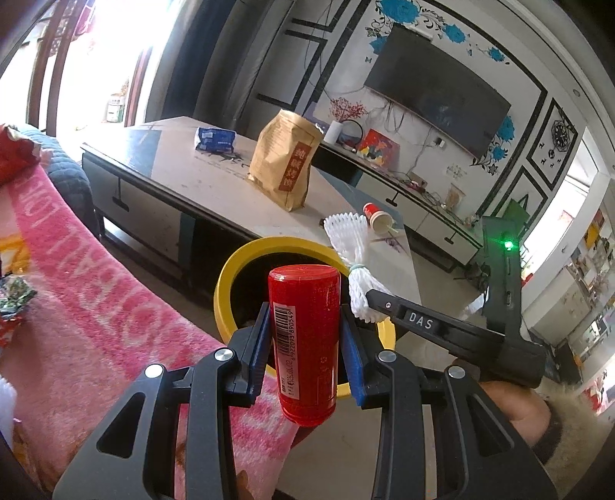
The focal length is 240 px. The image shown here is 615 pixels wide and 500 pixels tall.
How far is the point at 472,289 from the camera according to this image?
6.635 ft

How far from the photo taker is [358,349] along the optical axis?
0.083 metres

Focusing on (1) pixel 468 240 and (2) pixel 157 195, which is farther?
(1) pixel 468 240

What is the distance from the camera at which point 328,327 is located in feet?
0.326

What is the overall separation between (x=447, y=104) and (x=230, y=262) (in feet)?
7.205

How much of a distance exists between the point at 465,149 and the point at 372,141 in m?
0.897

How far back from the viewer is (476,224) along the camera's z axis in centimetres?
188.7

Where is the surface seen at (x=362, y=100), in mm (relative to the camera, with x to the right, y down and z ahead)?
(496, -1343, 1732)

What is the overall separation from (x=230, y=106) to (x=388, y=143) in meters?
1.437

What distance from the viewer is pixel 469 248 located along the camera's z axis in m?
1.757

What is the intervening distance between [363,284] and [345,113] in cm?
197.8

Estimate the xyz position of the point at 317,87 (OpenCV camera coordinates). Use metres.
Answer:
(0.103, -1.513, 1.781)

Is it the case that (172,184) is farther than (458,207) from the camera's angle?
No

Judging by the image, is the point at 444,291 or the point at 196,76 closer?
the point at 196,76

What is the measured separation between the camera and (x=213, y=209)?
1.763 feet

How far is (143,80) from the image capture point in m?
1.030

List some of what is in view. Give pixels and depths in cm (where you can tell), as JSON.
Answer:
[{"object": "yellow-rimmed trash bin", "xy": [231, 269], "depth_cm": 31.0}, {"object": "pink blanket", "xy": [77, 269]}, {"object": "brown paper bag", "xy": [286, 165], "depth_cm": 59.4}, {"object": "blue packet", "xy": [215, 139], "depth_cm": 78.9}, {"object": "low table", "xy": [185, 169], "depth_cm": 62.4}, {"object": "upright red can", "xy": [305, 339], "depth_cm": 9.6}]

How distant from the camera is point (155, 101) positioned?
1139 millimetres
